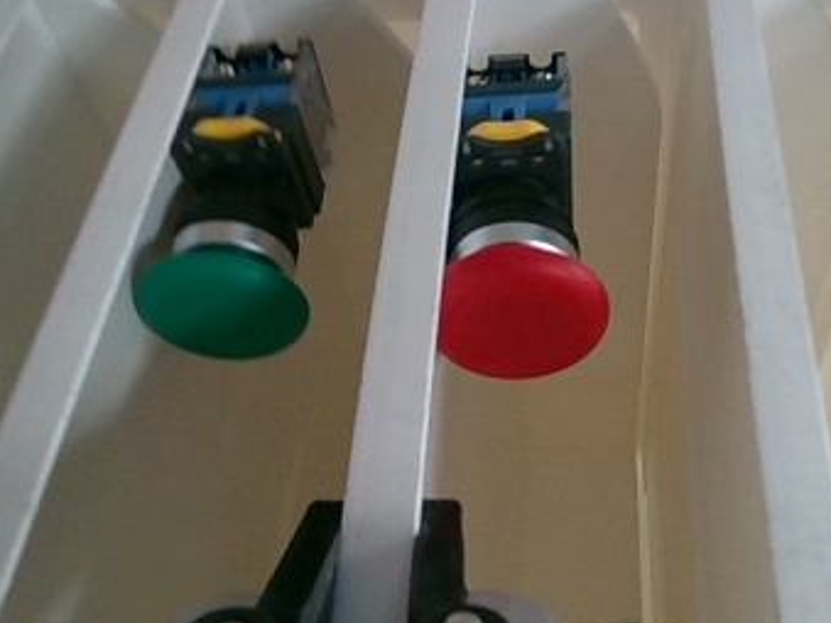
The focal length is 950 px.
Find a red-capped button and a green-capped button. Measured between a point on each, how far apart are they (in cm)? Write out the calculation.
Red-capped button: pixel (525, 310), depth ≈ 18.7 cm
Green-capped button: pixel (221, 302), depth ≈ 20.5 cm
Difference across the image ≈ 6.4 cm
Depth difference = 20.5 − 18.7 = 1.8 cm
Straight-line distance = √(difference across the image² + depth difference²) = √(6.4² + 1.8²) = 6.6 cm
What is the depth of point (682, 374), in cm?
23.8
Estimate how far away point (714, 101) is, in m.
0.21
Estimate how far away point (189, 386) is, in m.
0.22
